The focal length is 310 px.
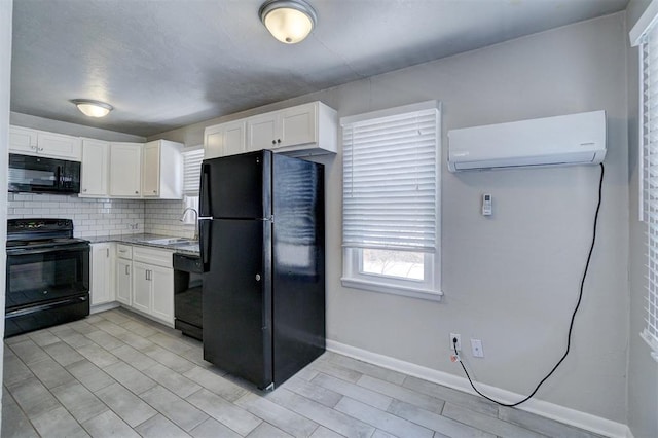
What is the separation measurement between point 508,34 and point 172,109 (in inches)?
128

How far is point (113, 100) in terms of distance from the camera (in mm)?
3158

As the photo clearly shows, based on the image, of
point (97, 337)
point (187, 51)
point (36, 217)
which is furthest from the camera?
point (36, 217)

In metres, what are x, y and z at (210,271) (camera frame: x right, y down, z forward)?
(-0.97, 0.43, 2.53)

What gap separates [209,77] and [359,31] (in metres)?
1.40

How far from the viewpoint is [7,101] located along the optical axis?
840mm

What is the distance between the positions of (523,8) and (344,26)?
102 cm

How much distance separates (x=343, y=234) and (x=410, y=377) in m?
1.25

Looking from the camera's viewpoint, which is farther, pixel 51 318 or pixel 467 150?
pixel 51 318

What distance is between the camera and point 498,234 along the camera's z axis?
6.96ft

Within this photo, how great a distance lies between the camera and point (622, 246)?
1.78 meters

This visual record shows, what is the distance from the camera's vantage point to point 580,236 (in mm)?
1883

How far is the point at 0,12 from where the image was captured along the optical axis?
81 centimetres

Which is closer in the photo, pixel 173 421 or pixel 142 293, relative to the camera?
pixel 173 421

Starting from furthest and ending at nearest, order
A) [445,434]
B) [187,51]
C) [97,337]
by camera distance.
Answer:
[97,337] > [187,51] > [445,434]

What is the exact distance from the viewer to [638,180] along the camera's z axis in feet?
5.32

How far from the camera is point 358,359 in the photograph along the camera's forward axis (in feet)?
8.87

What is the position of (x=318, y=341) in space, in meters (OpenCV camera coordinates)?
(-0.10, 1.10, 2.78)

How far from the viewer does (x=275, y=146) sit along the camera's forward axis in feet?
9.21

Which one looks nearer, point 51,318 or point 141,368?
point 141,368

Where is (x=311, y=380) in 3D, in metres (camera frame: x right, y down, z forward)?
(-0.14, 1.25, 2.39)

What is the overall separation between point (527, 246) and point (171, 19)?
2.64 m

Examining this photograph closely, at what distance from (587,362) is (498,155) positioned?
135 centimetres
